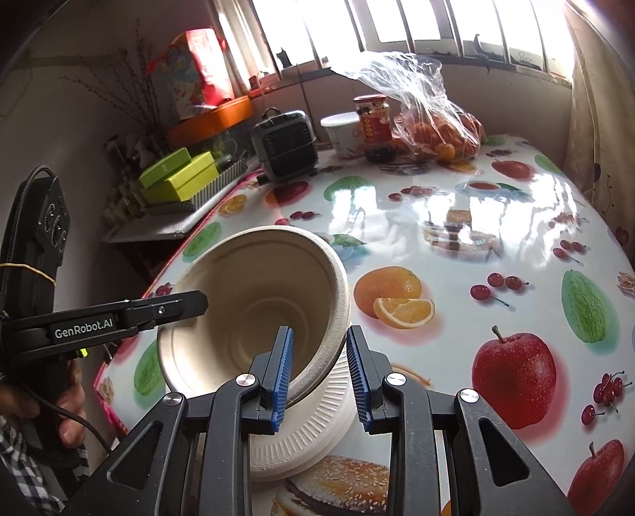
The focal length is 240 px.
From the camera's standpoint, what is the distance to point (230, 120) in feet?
1.97

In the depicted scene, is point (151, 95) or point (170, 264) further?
point (151, 95)

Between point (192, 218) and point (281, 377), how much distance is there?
547 mm

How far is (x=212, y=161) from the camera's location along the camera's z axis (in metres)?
0.59

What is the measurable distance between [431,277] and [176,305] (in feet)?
0.72

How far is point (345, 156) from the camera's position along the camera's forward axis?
0.50m

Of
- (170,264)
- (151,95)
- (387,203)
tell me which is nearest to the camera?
(387,203)

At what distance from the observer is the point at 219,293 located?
0.594 feet

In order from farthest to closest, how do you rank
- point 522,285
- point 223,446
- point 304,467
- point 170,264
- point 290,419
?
point 170,264 > point 522,285 > point 290,419 > point 304,467 > point 223,446

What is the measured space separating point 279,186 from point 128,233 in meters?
0.62

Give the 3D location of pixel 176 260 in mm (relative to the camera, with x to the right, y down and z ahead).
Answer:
(-250, -16, 383)

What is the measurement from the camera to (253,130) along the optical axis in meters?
0.40

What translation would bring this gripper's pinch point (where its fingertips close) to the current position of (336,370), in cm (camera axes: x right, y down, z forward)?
(1.2, 3.4, 3.1)

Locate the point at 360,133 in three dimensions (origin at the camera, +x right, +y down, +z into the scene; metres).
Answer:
(0.089, -0.281, 0.442)

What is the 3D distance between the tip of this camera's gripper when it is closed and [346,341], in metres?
0.02

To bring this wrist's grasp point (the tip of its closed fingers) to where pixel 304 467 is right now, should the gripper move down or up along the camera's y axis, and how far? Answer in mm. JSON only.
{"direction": "down", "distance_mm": 89}

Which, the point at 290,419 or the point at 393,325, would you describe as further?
the point at 393,325

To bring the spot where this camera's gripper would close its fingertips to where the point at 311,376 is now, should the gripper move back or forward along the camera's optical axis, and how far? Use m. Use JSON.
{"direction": "back", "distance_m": 0.027}

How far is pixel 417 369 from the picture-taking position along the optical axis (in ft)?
0.54

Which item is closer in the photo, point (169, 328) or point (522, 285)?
point (169, 328)

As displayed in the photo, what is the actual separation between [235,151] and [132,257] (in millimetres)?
728

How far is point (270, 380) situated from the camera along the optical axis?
0.08 meters

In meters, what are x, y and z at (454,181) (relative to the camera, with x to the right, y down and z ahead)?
(0.220, -0.140, 0.328)

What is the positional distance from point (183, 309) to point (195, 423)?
10.1 centimetres

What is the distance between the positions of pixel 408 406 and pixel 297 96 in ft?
2.69

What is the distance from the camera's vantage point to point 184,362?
141 millimetres

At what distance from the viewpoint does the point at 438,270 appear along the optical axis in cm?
22.2
